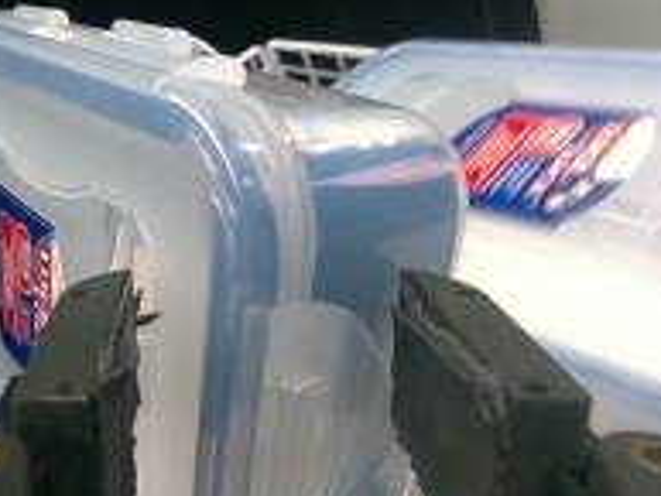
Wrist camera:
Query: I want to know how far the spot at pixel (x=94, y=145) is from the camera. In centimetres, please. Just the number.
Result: 12.3
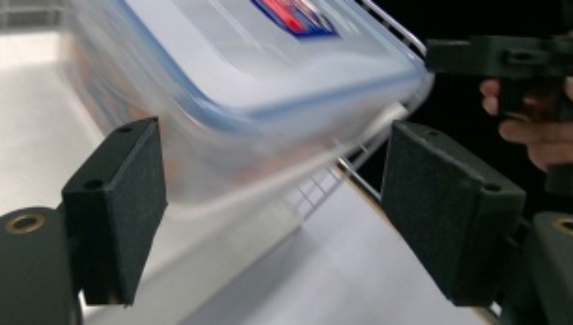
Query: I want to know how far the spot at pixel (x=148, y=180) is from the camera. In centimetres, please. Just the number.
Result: 9.6
